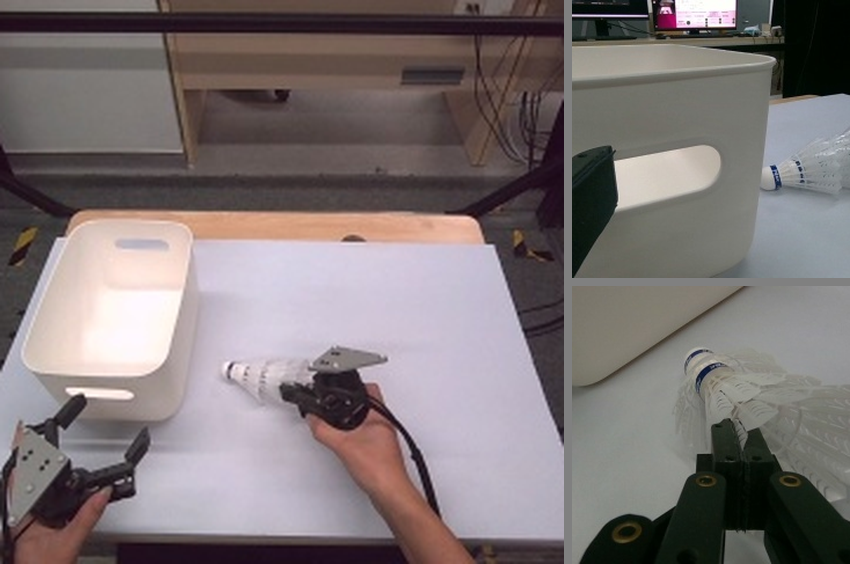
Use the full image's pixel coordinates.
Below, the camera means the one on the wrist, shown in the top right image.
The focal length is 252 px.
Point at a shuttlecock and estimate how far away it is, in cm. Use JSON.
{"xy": [817, 168], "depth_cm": 26.4}
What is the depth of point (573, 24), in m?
1.90
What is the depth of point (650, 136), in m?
0.11
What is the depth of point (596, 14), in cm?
149.4
